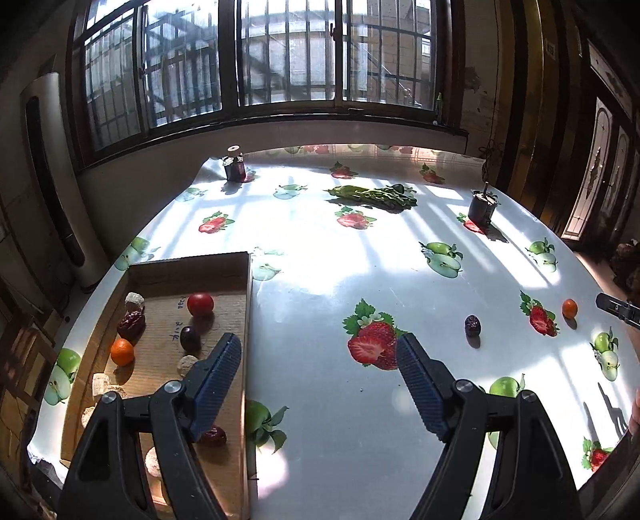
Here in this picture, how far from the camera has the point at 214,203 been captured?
51.2 centimetres

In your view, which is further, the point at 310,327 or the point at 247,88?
the point at 247,88

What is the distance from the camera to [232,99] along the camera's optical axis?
1.093 meters

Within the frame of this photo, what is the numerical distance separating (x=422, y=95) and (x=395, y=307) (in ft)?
5.018

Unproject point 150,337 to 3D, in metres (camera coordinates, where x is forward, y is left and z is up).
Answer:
(0.235, 0.201, -0.080)

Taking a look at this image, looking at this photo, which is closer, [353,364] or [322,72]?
[353,364]

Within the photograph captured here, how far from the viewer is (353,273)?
32.2 cm

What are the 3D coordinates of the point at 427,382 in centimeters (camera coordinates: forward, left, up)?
(7.2, -3.7, -3.9)

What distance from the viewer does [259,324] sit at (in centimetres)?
26.2

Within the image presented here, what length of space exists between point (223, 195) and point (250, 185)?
0.076 meters

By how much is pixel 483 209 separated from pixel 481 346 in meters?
0.321

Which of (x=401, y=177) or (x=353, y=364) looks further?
(x=401, y=177)

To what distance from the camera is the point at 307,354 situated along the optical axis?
23.4 centimetres

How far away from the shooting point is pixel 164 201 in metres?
1.320

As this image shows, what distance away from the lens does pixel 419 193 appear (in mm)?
538

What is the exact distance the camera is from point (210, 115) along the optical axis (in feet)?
3.717

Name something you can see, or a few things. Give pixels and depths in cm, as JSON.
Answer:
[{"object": "red tomato", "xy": [200, 304], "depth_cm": 25.0}, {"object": "cardboard tray", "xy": [192, 266], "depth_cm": 30.0}, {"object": "small dark jar", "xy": [235, 164], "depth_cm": 58.4}]

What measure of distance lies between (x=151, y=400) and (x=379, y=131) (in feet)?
4.488
